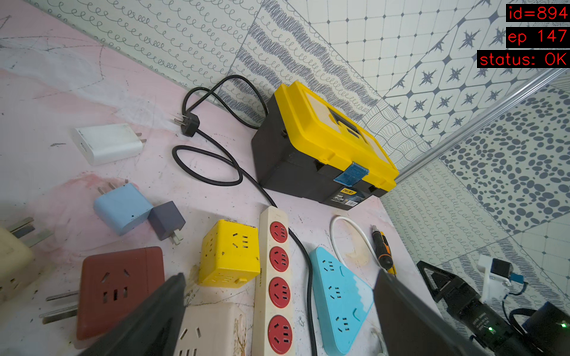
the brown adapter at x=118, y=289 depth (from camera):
6.4 inches
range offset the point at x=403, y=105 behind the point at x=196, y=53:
7.2 inches
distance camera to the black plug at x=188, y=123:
14.4 inches
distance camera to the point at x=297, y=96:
15.1 inches
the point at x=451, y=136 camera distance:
30.3 inches
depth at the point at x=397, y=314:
3.1 inches
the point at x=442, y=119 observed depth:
27.9 inches
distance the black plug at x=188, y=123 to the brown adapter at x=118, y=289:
10.7 inches
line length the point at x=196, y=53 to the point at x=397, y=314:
21.5 inches
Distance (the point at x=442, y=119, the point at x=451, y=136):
4.4 inches
